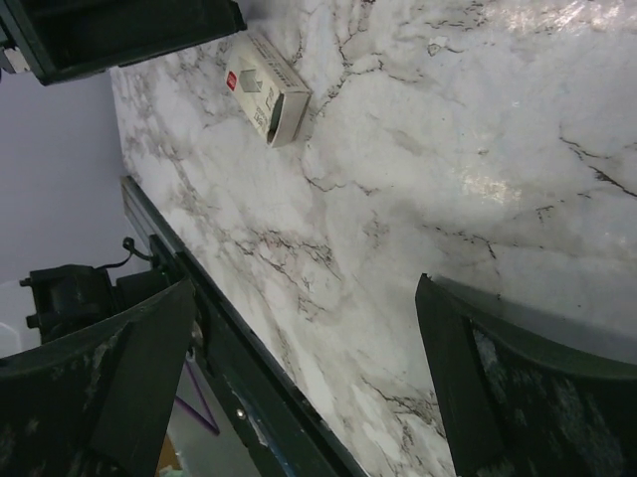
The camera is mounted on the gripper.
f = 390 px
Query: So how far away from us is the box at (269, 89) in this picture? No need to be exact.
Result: 7 inches
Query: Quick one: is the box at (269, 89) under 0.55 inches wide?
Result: No
